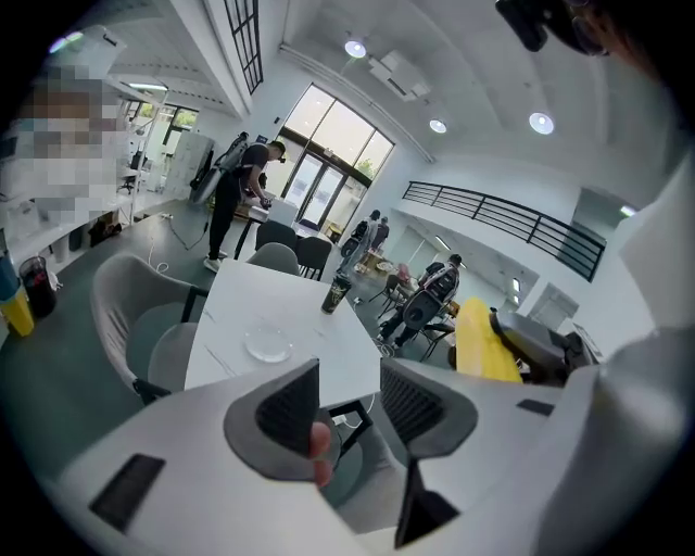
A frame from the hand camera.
the surface at x=494, y=253/the surface at x=352, y=379 farther from lens = surface at x=494, y=253
distance between the surface at x=494, y=253 and the surface at x=316, y=211 (feet) = 17.2
camera-to-surface at x=216, y=380 distance (feet) = 0.9
dist the surface at x=352, y=379 to the surface at x=216, y=380 (feet) = 1.3
sensor-to-surface at x=316, y=211 distance (feet) = 17.0
depth at the surface at x=375, y=229 (feet) = 10.3
